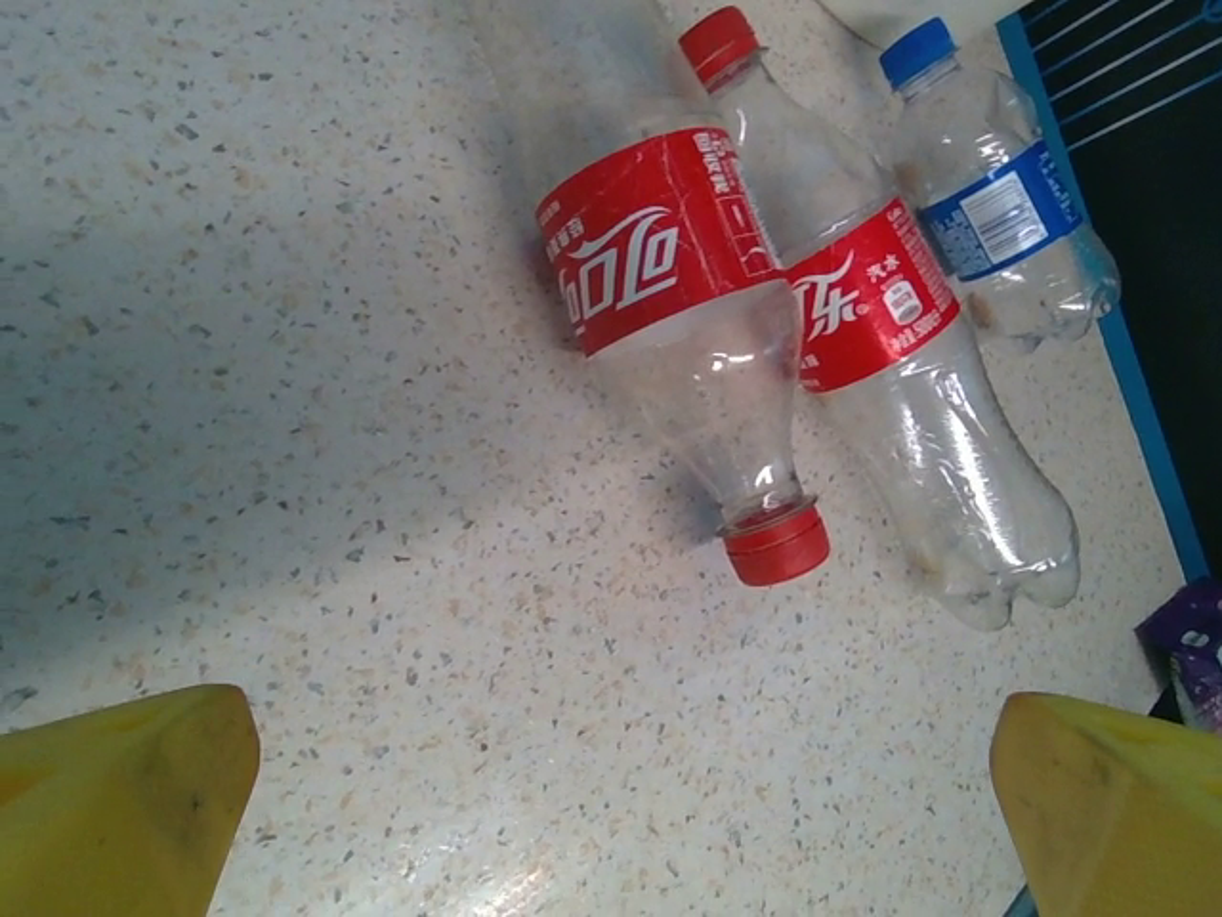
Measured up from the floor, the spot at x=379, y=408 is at 0.00 meters.
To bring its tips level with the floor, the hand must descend 0.11 meters.
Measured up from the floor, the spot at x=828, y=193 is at 0.05 meters.
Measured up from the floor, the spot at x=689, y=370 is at 0.04 meters.
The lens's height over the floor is 0.19 meters.
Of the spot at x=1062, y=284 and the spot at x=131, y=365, the spot at x=1062, y=284 is higher.
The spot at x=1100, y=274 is 0.06 meters above the floor.
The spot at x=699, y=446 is 0.04 meters above the floor.
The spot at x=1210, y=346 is 0.03 meters above the floor.
